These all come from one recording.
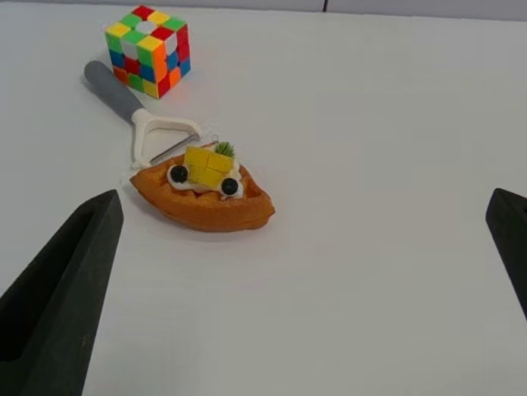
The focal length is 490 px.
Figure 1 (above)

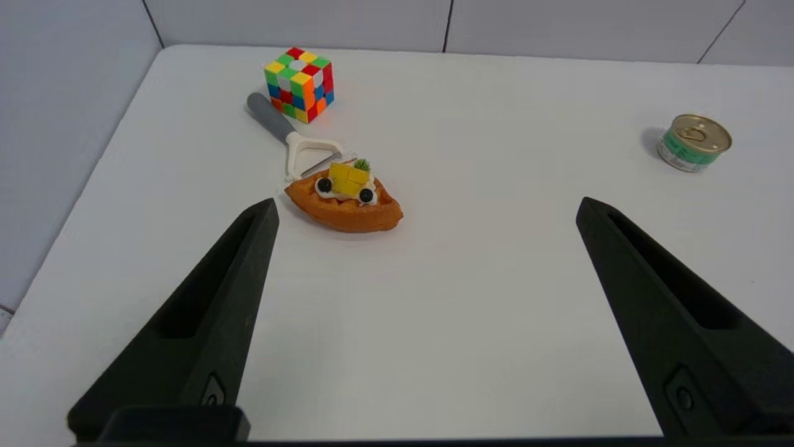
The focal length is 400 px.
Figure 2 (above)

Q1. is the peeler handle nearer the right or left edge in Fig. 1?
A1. left

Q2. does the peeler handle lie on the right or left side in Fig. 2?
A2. left

